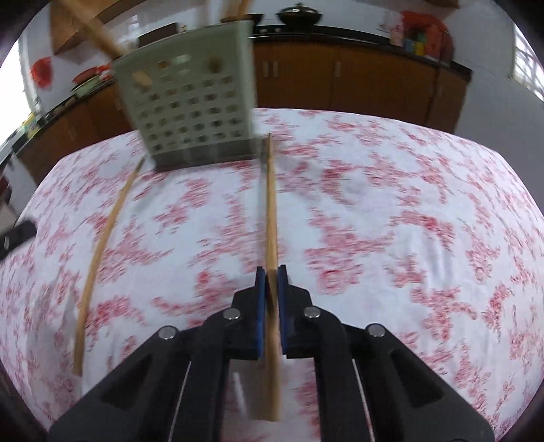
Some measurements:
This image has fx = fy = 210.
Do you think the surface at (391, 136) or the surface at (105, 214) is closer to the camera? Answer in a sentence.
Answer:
The surface at (105, 214) is closest.
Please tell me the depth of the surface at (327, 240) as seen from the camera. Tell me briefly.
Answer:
About 5.6 inches from the camera.
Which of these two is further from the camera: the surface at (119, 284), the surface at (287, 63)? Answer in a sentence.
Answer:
I think the surface at (287, 63).
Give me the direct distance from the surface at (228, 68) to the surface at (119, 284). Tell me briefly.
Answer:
Approximately 7.5 inches.
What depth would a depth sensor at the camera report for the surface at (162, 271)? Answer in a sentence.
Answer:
The camera is 5.1 inches from the surface at (162, 271).
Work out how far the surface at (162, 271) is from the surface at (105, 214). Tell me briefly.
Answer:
Somewhere around 4.6 inches.
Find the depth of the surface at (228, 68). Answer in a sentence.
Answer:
I'd estimate 5.3 inches.
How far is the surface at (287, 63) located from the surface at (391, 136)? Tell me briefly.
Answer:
Around 42.3 inches.
